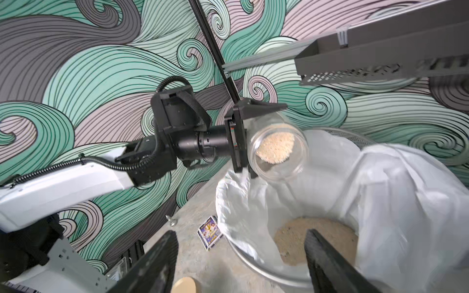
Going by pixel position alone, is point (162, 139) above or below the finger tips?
above
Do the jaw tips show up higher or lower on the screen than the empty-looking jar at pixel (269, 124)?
lower
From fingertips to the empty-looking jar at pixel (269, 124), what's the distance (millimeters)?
approx. 158 mm
